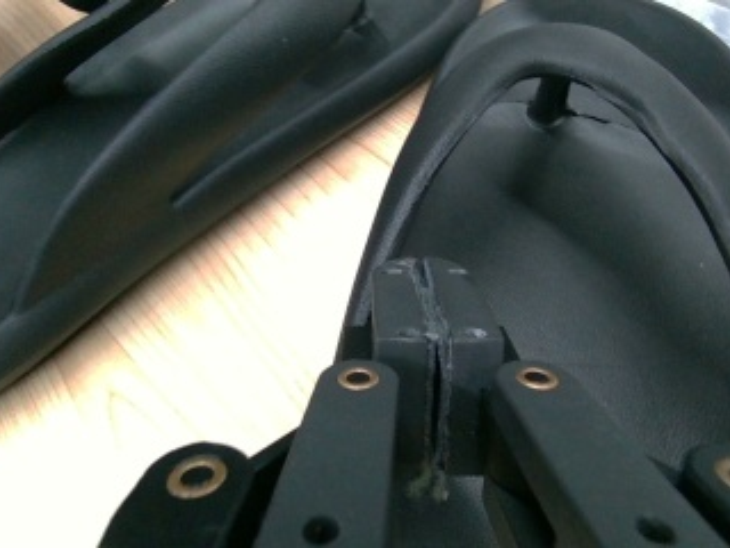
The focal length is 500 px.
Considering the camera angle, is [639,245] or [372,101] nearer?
[639,245]

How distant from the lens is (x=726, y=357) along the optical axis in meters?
0.118

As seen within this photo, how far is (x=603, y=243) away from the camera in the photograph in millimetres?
153

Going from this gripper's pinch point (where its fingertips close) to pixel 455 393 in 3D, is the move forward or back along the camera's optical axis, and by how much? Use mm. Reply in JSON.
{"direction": "back", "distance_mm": 33}

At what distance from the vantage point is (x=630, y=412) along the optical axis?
0.117 metres

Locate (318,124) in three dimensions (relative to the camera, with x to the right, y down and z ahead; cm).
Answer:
(-1.7, -5.4, 17.9)

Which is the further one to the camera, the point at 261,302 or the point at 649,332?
the point at 261,302

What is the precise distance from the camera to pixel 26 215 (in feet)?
0.586

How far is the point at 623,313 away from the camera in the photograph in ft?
0.445

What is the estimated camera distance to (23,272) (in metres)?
0.166

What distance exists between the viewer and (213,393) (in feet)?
0.530

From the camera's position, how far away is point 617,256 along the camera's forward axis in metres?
0.148

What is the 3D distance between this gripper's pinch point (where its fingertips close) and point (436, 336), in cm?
3.2

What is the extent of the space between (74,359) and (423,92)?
16.6cm

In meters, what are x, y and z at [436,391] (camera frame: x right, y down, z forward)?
(0.012, 0.019, 0.081)

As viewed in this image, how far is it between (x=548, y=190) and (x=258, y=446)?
0.411 ft

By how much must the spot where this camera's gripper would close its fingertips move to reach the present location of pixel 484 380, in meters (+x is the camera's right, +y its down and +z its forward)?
(0.007, 0.010, -0.034)

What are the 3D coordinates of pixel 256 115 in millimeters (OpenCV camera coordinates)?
(-35, -52, 163)

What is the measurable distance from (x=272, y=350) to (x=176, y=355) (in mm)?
34

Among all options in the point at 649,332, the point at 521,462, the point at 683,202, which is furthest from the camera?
the point at 683,202

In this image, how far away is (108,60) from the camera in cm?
20.5

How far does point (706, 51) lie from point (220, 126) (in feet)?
0.525

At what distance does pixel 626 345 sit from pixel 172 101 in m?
0.144

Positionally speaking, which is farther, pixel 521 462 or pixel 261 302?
pixel 261 302

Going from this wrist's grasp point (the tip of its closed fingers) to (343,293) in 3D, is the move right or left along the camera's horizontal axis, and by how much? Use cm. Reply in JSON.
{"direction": "left", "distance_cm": 1.9}

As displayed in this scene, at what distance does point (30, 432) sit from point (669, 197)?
224 mm

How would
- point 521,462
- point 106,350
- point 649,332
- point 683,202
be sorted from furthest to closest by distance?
point 106,350 > point 683,202 > point 649,332 > point 521,462
